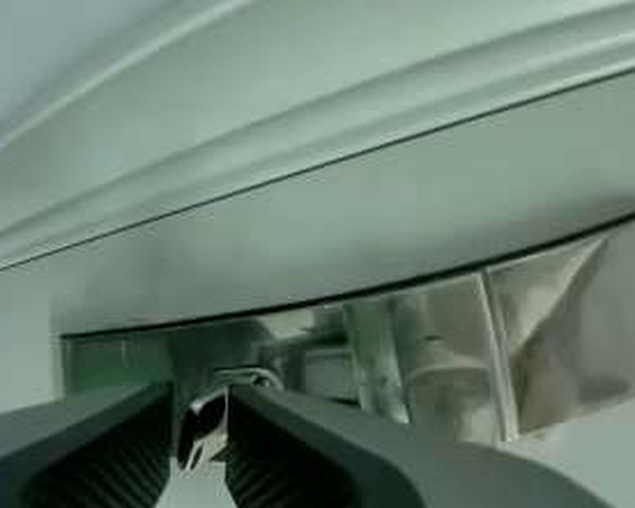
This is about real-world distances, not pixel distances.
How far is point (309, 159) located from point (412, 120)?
0.05 metres

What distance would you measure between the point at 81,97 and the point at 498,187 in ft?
0.77

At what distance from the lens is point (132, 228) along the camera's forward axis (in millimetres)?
175

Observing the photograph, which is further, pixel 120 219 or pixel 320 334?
pixel 120 219

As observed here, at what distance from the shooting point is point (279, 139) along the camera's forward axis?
0.16 metres

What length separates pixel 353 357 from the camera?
5.43 inches

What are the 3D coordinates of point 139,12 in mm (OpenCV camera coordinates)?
(-116, -173, 188)

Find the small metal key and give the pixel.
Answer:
[199,437]

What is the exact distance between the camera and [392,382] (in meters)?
0.14

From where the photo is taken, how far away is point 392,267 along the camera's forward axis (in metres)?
0.14

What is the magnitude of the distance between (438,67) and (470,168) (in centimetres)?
4.6

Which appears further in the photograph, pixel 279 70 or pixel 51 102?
pixel 51 102

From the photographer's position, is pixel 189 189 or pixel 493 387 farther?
pixel 189 189

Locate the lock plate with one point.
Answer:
[567,304]

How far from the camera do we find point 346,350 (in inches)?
5.46

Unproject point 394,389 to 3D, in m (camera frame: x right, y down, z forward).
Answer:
(0.030, 0.051, 0.134)

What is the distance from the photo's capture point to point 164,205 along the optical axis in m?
0.17

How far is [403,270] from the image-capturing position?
14.4cm

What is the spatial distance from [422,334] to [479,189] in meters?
0.06
